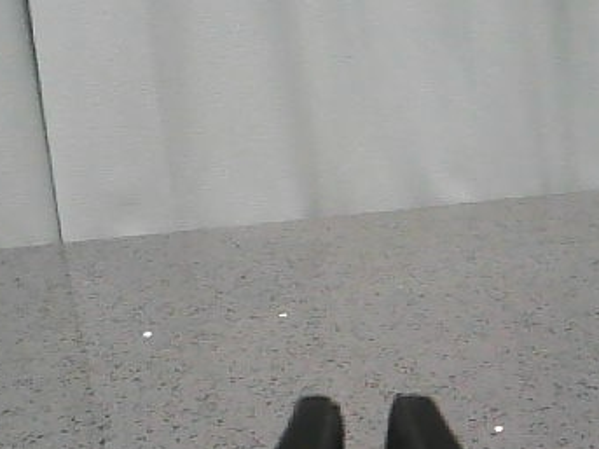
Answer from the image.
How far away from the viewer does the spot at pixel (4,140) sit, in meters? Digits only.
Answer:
0.601
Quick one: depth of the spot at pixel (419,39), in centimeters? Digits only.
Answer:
60.8
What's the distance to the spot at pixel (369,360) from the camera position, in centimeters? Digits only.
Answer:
40.4
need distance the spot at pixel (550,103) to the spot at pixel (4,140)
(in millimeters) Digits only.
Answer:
387
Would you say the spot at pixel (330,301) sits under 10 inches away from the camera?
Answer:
no
